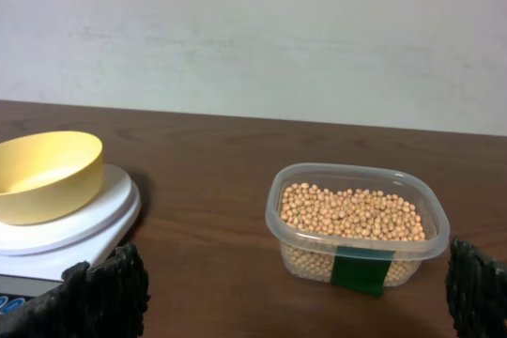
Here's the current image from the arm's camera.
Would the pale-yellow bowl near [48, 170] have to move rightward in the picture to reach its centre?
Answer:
yes
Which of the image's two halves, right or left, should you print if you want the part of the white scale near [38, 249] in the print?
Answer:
left
